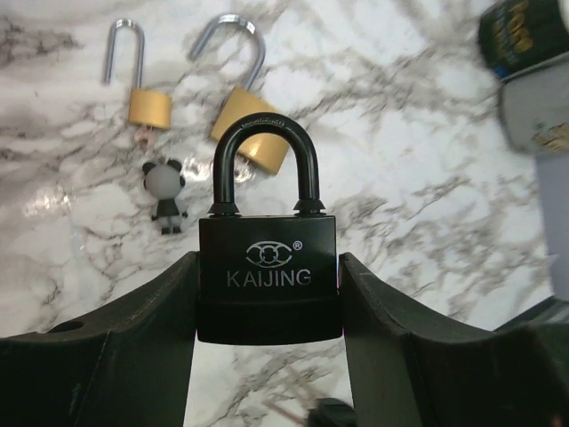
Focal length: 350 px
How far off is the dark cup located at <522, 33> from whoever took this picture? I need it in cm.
40.4 cm
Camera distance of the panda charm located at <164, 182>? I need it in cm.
25.6 cm
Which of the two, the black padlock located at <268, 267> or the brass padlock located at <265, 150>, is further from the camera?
The brass padlock
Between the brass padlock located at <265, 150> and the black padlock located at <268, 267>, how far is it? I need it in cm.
18.6 cm
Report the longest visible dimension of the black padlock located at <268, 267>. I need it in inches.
3.5 in
